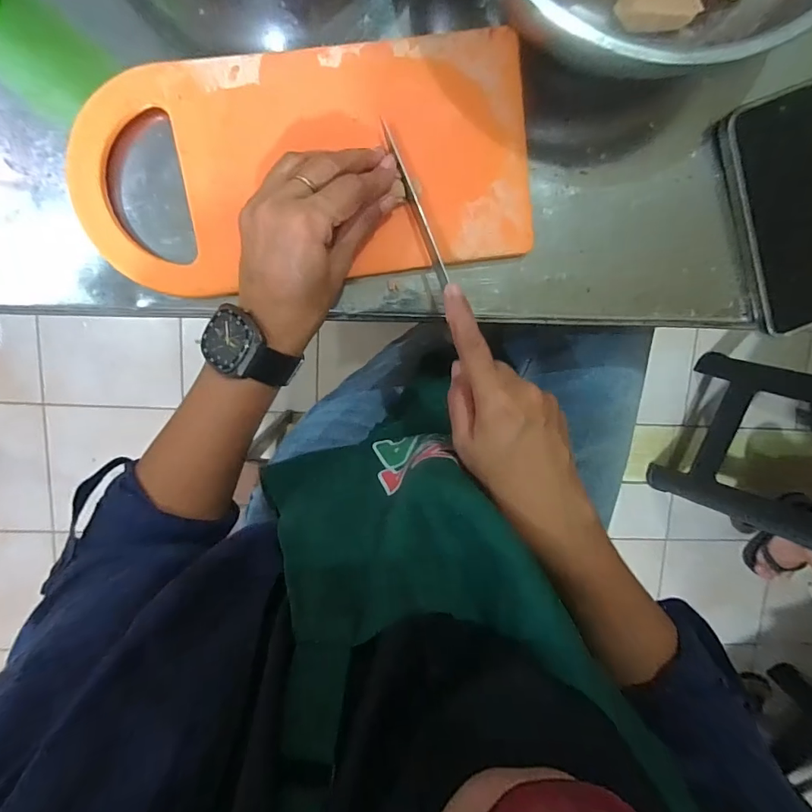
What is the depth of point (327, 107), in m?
0.296
